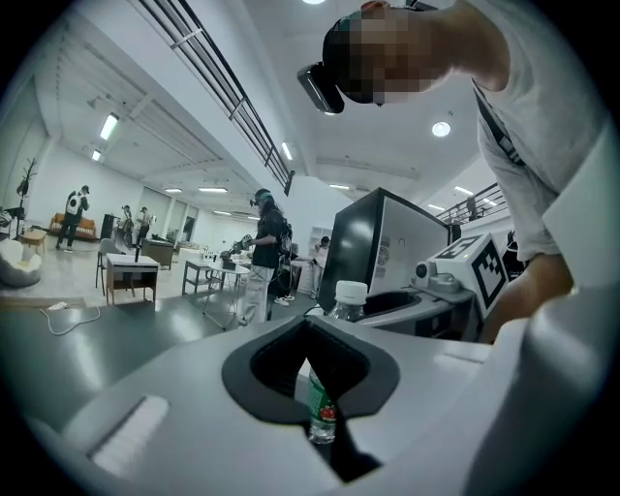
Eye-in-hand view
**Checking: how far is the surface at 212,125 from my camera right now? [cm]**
around 155.1 cm

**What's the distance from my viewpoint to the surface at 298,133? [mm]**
around 4494 mm

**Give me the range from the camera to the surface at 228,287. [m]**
around 3.015 m

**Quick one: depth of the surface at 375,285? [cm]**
around 63.1 cm

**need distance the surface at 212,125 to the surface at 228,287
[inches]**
around 123.0 in

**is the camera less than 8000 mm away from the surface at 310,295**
yep

